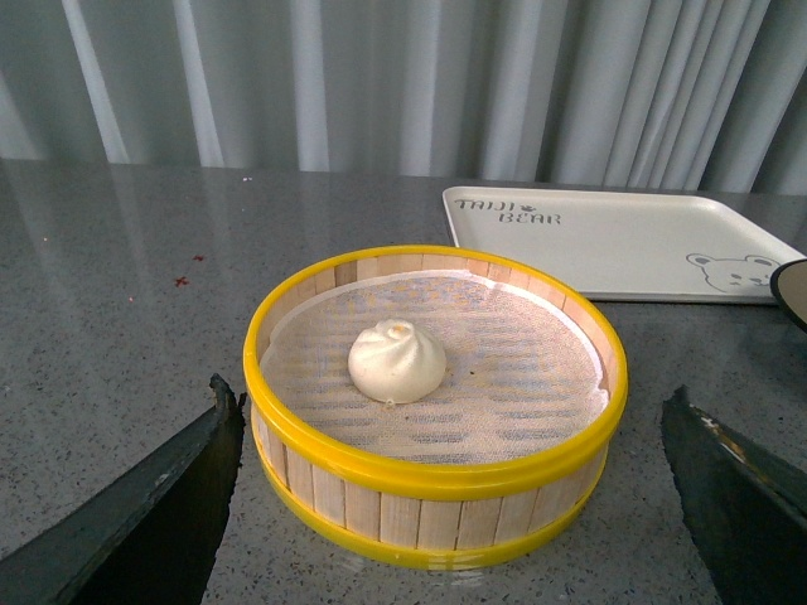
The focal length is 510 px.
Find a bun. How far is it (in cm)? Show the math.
Position in the image: (395, 361)
Opposite edges: (354, 344), (441, 383)
Span in pixels = √((441 - 354)² + (383 - 344)²) = 95 px
Physical span ≈ 5.7 cm
Depth = focal length · physical span / span in pixels = 510 · 5.7 / 95 = 30.6 cm
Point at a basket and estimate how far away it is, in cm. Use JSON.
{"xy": [429, 482], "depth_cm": 20.6}
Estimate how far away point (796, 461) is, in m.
0.314
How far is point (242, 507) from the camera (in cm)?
26.4
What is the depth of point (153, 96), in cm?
71.0
